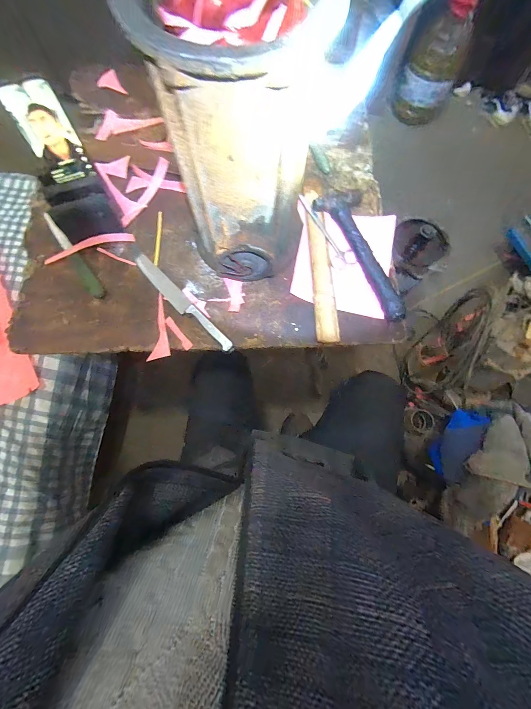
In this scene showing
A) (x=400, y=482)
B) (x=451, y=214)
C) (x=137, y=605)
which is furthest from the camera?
(x=451, y=214)

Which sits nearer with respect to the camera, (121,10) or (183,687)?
(183,687)

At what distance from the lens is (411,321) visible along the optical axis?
1.158 metres

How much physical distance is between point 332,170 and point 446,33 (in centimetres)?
128.9

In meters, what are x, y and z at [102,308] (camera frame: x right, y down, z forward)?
(-0.308, -0.087, 0.537)

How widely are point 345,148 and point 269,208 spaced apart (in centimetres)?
38.7

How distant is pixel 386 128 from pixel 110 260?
1730mm

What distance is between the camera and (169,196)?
1.952 ft

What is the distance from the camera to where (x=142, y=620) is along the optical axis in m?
0.192

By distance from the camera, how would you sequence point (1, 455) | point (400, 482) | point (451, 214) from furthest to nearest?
point (451, 214), point (400, 482), point (1, 455)

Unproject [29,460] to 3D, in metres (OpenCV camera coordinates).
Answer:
(-0.550, 0.247, 0.666)

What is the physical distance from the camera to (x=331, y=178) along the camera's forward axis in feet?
2.075

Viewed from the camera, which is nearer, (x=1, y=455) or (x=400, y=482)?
(x=1, y=455)

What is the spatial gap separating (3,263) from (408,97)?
6.154ft

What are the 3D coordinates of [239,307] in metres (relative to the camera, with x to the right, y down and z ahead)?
(-0.047, -0.085, 0.515)

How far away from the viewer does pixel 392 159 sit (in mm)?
1459

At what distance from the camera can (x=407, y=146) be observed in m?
1.469

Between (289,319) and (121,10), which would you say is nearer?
(121,10)

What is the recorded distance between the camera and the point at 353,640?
0.450ft

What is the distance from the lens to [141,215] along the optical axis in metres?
0.593

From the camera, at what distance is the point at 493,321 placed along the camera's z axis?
2.624 ft

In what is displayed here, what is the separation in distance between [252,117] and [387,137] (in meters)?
1.733

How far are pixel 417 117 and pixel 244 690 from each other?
2076 mm
